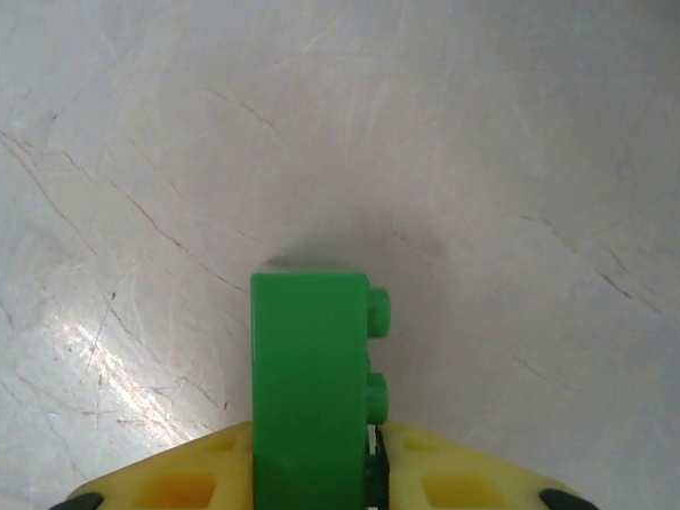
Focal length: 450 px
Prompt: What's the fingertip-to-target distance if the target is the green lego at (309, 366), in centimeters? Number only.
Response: 2.9

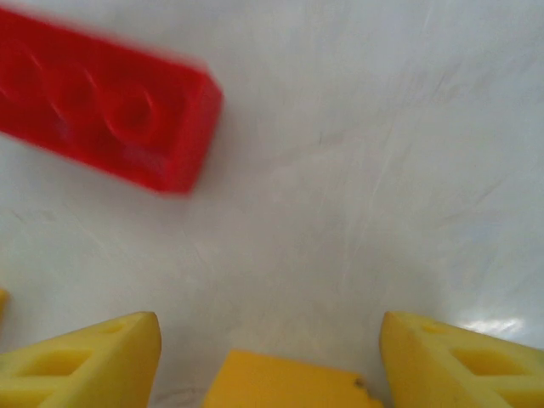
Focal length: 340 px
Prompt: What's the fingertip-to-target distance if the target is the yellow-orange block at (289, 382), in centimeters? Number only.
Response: 1.4

